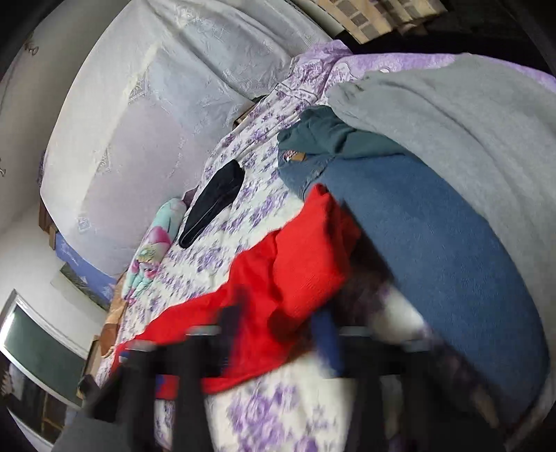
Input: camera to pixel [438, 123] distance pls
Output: 9.8 centimetres.
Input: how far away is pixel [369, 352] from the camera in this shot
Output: 6.3 centimetres.
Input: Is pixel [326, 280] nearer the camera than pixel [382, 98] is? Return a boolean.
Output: True
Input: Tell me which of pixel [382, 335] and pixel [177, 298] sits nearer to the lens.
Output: Pixel [382, 335].
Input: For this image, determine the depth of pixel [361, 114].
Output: 17.3 centimetres.
